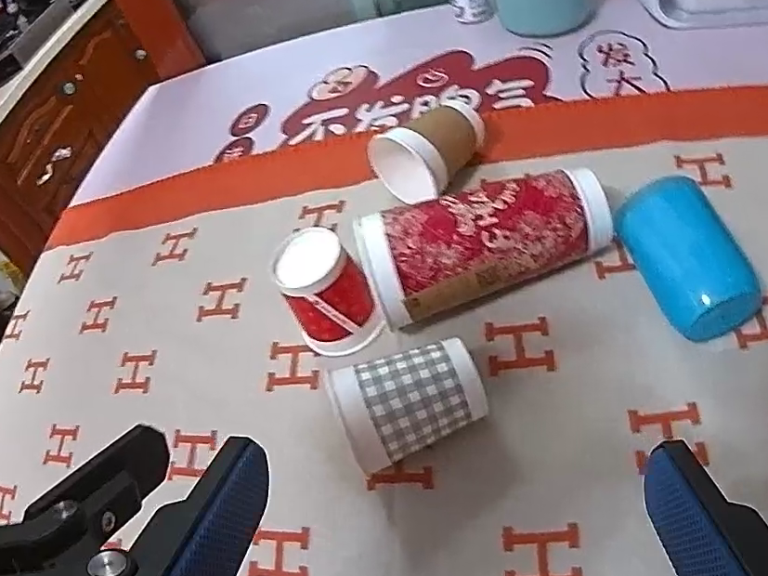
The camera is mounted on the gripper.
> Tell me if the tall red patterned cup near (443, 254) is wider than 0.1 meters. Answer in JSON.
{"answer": false}
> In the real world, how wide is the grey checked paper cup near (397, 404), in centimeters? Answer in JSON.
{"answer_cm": 5.6}
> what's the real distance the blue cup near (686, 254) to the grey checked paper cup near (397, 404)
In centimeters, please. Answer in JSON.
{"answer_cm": 20.1}
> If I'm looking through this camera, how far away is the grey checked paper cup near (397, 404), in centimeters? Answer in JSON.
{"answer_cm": 31.9}
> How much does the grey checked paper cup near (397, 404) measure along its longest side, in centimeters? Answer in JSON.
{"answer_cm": 8.3}
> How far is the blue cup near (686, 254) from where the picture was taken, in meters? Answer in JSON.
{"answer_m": 0.339}
